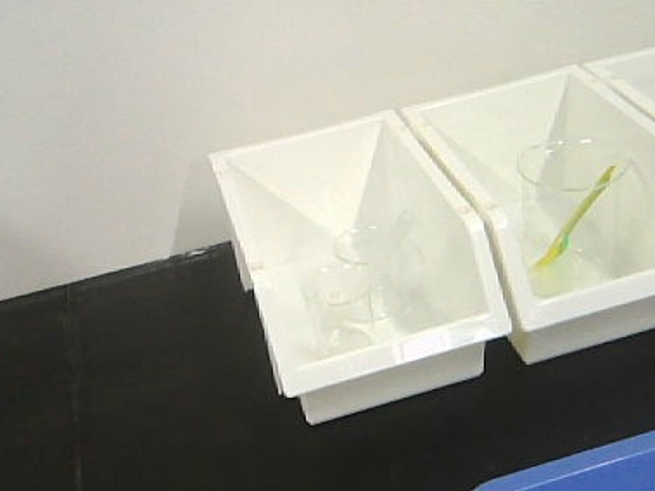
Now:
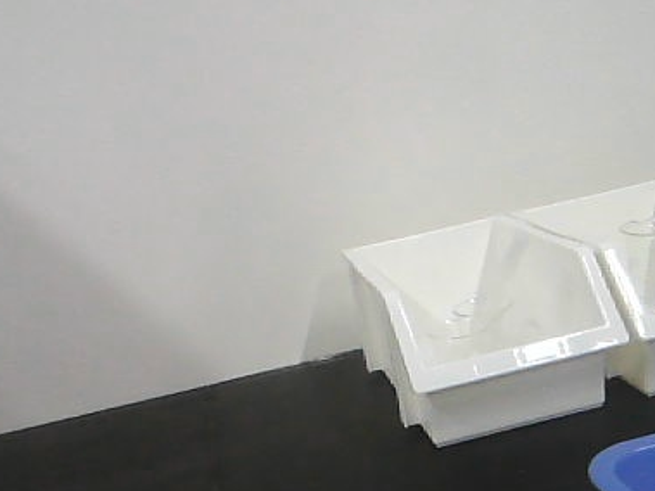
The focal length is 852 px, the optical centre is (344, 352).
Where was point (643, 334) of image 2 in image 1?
[526, 324]
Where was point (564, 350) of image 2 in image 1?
[444, 342]
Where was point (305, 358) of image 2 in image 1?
[175, 251]
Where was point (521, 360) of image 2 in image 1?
[398, 356]
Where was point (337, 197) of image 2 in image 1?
[204, 78]
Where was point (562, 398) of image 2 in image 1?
[440, 375]
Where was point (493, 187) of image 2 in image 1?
[386, 62]
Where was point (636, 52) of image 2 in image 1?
out of view
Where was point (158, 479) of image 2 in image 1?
[14, 445]
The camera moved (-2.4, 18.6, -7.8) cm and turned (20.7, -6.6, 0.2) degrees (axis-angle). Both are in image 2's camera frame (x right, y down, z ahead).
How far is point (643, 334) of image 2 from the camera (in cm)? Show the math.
In image 1: (526, 324)
Lens distortion: small
With the camera's turn undone = (526, 324) rotated by (-20.7, 6.6, -0.2) degrees = (647, 646)
Shift in y = 646 - 334 = 312 px
Pixels from centre = 646 - 352 = 294 px
Depth = (focal length × move down - pixels from centre × move ahead) / shift = (852 × 18.6 - 294 × (-7.8)) / 312 = (15847.2 - (-2293.2)) / 312 = 18140.4 / 312 = 58.1 cm
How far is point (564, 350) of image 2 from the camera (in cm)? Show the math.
In image 1: (444, 342)
Lens distortion: small
With the camera's turn undone = (444, 342) rotated by (-20.7, 6.6, -0.2) degrees = (557, 666)
Shift in y = 666 - 350 = 316 px
Pixels from centre = 666 - 352 = 314 px
Depth = (focal length × move down - pixels from centre × move ahead) / shift = (852 × 18.6 - 314 × (-7.8)) / 316 = (15847.2 - (-2449.2)) / 316 = 18296.4 / 316 = 57.9 cm
